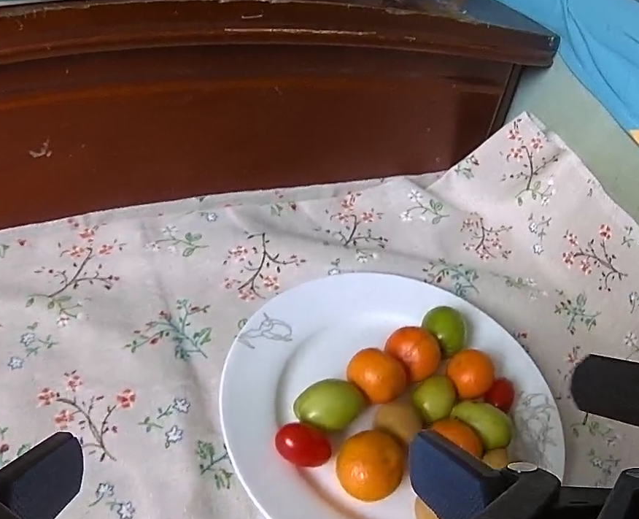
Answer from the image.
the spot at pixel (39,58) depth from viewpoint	11 inches
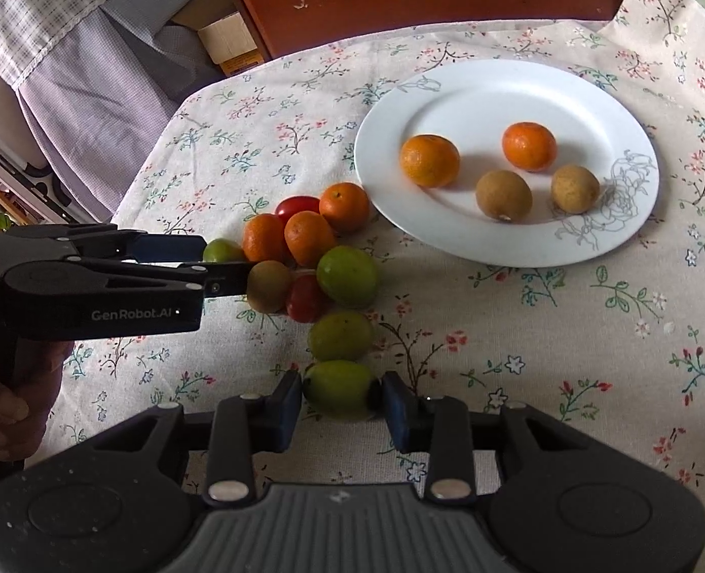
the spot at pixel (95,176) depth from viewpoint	21 inches
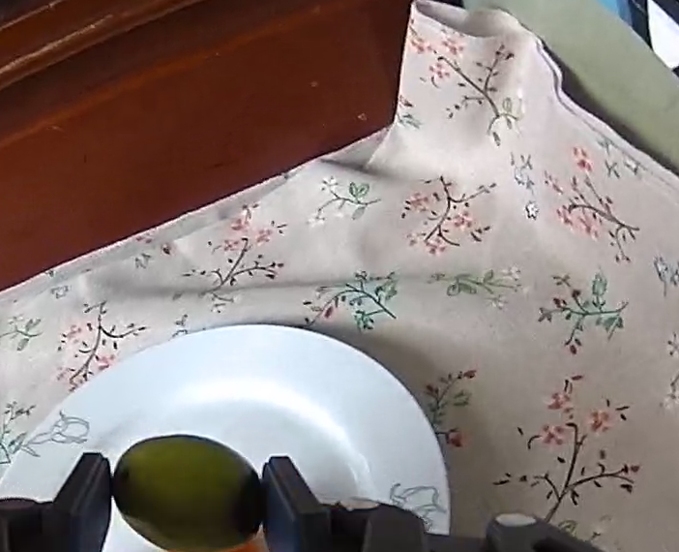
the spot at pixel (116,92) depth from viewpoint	14 inches
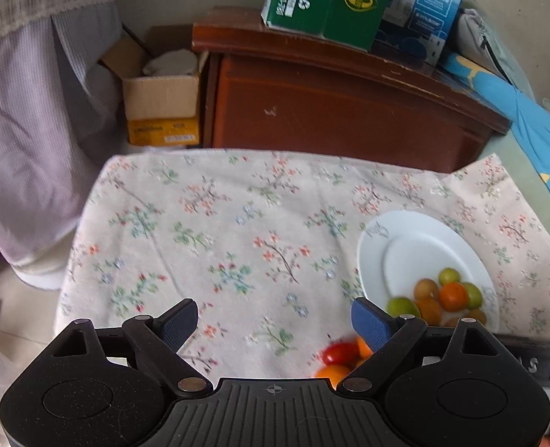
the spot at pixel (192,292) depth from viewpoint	9 inches
